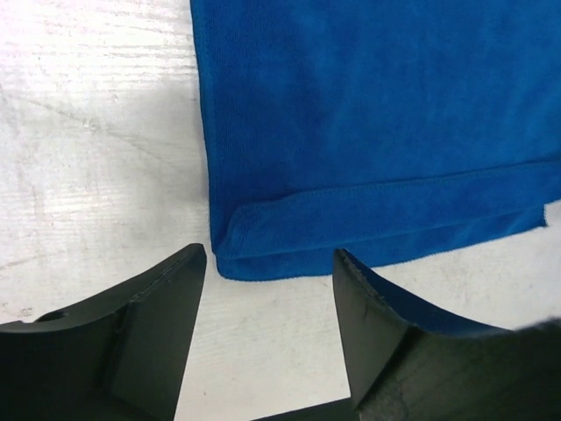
For the surface at (337, 231) and the surface at (150, 94), which is farther from the camera?
surface at (337, 231)
I want the depth gap: how far behind the surface at (72, 66) is the surface at (471, 285), in inches? Leave out the unit.
5.8
please estimate depth for the surface at (436, 76)
(in inches) Leave out the unit.
9.3
the surface at (494, 213) further from lens than the surface at (32, 325)
yes
How long would a straight line from the surface at (471, 285) to the surface at (72, 66) be, in inches? Leave out the unit.
14.1
